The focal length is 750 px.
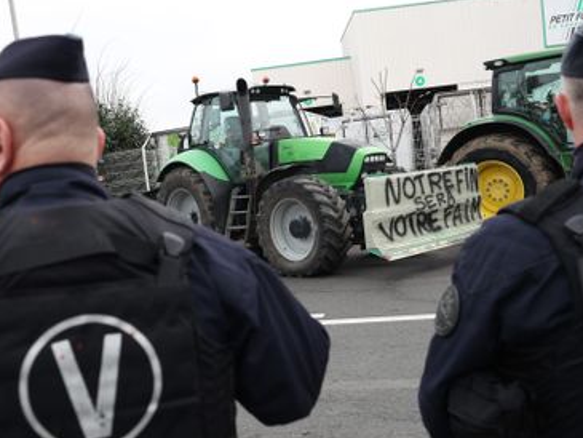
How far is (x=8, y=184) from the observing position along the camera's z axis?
60.4 inches

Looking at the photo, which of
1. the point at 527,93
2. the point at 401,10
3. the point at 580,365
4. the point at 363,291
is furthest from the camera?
the point at 401,10

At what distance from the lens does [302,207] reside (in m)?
9.24

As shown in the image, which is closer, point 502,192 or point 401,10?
point 502,192

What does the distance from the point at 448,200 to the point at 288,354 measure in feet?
26.9

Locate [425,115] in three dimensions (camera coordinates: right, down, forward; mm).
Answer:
(3008, -2318, 17326)

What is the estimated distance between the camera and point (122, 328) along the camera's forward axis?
4.66ft

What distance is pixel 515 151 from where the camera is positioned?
1039cm

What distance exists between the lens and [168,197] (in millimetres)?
10668

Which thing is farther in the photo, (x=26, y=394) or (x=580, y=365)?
(x=580, y=365)

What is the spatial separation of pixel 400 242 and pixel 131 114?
1767 centimetres

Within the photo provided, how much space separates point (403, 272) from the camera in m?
9.37

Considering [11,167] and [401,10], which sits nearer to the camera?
[11,167]

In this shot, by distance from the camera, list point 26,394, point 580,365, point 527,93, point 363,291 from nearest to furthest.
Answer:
point 26,394 < point 580,365 < point 363,291 < point 527,93

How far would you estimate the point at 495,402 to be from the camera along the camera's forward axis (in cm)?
166

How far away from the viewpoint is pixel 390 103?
120ft

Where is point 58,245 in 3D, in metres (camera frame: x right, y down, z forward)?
(-0.44, 0.05, 1.41)

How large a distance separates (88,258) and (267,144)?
866cm

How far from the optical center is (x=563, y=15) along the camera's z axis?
34403mm

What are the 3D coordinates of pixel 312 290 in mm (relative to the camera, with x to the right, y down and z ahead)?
(234, 813, 8641)

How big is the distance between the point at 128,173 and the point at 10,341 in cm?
2056

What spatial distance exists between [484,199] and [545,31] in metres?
26.8

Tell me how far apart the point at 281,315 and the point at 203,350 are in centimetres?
24
